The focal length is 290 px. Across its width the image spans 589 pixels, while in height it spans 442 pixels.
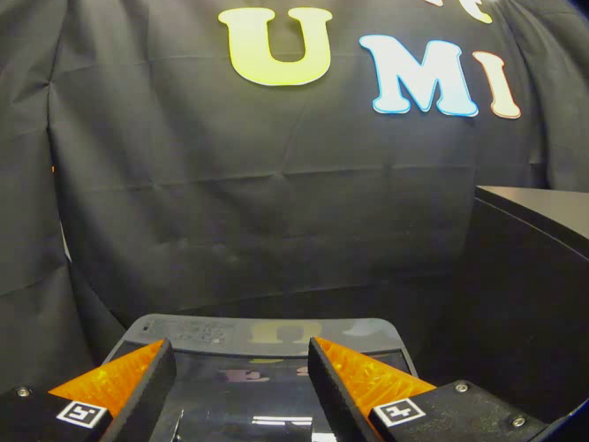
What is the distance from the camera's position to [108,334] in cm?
67.4

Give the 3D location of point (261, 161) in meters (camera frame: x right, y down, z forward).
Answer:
(-0.082, -0.178, 0.736)

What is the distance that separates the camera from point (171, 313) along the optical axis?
76.7 centimetres

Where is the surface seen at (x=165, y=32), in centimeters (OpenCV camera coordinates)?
(-32.1, -60.0, 56.9)

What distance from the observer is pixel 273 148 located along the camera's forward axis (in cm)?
73.6

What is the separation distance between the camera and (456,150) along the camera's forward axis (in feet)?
2.555

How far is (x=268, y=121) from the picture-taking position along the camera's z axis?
2.350 ft

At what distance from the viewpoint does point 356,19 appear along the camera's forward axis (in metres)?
0.670

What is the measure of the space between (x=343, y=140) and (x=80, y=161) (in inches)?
27.06

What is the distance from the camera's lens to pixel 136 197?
650mm

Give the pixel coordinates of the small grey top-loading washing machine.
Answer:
(259, 332)

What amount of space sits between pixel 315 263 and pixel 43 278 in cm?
74.1

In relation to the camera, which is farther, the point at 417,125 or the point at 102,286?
the point at 417,125

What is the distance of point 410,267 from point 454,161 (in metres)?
0.410

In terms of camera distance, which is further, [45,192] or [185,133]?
[185,133]

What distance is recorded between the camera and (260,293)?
83.2 centimetres

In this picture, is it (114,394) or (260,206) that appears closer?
(114,394)

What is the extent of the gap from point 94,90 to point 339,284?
93.8cm
